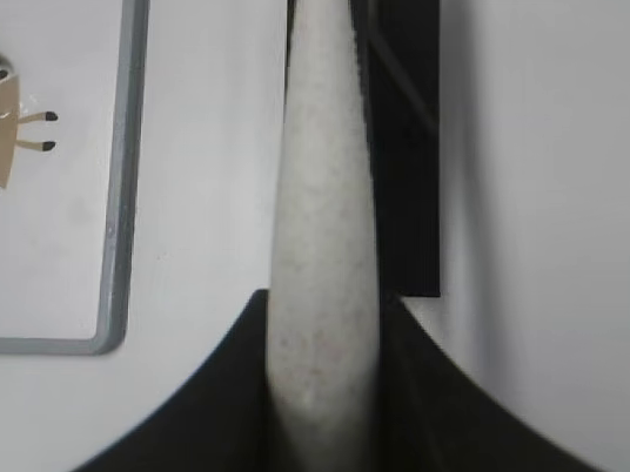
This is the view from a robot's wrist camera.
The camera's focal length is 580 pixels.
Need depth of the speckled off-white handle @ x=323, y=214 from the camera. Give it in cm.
The speckled off-white handle @ x=323, y=214 sits about 9.5 centimeters away.
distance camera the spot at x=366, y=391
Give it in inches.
About 3.5 inches.
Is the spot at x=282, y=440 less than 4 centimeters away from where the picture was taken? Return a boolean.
False
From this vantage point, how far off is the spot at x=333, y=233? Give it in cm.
The camera is 9.4 centimeters from the spot at x=333, y=233.
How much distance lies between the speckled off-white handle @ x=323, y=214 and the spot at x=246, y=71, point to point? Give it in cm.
That's roughly 22.6 centimeters.
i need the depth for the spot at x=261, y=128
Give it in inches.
That's 11.7 inches.
